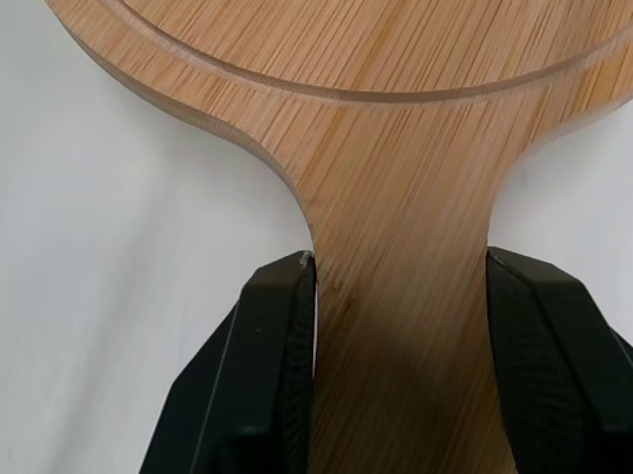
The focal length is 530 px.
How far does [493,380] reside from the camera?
3.45 inches

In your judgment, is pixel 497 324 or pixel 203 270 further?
pixel 203 270

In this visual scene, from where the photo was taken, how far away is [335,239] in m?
0.10

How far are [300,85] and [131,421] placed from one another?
84mm

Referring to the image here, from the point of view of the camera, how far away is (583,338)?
6.4 centimetres

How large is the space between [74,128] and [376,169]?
9.1cm

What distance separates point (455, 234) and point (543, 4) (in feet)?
0.18

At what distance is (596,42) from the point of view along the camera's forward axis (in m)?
0.10

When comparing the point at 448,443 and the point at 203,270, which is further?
the point at 203,270

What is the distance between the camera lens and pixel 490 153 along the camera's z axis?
3.86 inches

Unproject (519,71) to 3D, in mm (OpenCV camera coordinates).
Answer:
(41, -33, 103)

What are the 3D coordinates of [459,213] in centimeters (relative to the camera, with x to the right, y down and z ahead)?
(2.6, -0.4, 9.5)

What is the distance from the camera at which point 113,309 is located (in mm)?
133

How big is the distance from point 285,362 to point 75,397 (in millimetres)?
83

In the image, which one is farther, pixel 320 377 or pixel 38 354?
pixel 38 354

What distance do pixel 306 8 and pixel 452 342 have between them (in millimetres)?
73

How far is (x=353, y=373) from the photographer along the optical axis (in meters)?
0.09

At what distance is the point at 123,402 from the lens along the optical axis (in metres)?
0.13

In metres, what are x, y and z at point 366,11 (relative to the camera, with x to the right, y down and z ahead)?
(0.010, -0.047, 0.110)

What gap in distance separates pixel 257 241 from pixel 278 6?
5.8cm

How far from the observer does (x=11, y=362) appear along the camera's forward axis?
13.1cm
